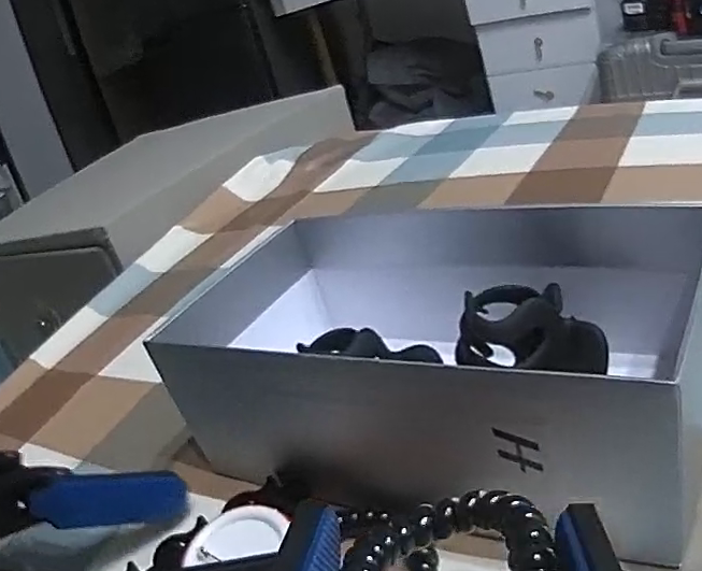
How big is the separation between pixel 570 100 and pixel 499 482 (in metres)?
1.701

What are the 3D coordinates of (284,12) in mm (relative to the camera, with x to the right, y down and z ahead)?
(-229, -858, 1962)

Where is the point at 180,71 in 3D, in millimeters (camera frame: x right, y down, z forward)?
(-627, -768, 2250)

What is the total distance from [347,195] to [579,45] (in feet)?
4.394

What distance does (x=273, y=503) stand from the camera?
216 mm

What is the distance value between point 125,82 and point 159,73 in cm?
21.9

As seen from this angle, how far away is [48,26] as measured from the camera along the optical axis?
249.6cm

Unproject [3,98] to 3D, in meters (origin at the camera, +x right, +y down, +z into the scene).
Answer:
(-1.710, -0.928, 2.831)

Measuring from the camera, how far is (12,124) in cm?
289.5

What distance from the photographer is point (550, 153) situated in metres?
0.473

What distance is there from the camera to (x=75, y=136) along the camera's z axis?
9.107ft

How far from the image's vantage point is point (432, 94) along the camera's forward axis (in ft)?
6.653

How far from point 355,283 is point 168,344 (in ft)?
0.326

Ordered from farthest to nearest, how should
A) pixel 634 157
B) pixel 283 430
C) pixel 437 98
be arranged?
pixel 437 98 → pixel 634 157 → pixel 283 430

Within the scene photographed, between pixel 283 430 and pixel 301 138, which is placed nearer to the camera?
pixel 283 430

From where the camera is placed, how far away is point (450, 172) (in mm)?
496

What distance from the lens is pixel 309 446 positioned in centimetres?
21.0

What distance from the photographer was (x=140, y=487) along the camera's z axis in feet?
0.728

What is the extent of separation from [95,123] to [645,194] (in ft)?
8.929

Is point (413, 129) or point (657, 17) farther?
point (657, 17)

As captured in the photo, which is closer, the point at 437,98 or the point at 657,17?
the point at 657,17

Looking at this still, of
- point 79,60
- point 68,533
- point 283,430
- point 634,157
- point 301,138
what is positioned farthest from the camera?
point 79,60

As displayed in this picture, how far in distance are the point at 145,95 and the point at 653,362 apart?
249.0 centimetres
